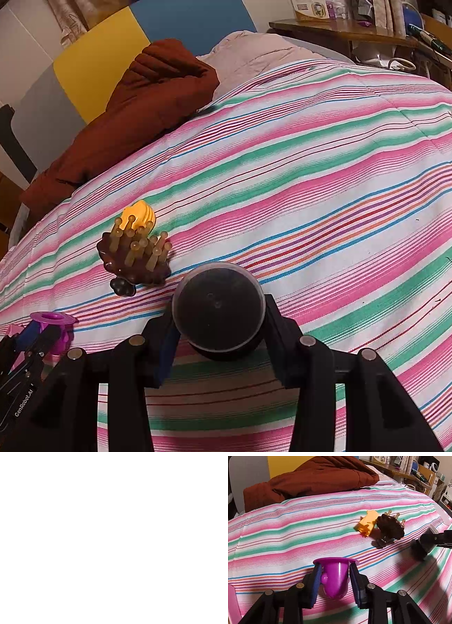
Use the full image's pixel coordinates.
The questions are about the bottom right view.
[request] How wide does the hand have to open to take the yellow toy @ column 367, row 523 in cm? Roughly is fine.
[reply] 3 centimeters
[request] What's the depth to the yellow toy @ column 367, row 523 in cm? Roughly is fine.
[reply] Approximately 20 centimeters.
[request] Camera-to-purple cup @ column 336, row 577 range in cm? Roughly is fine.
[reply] Roughly 10 centimeters from the viewpoint.
